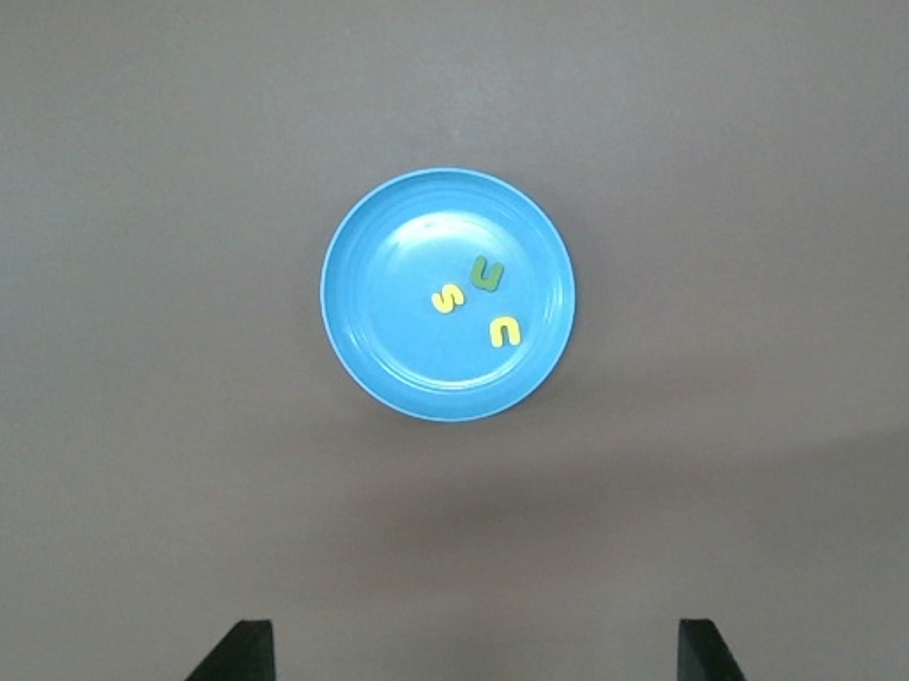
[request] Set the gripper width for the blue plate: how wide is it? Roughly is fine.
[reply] 20 cm
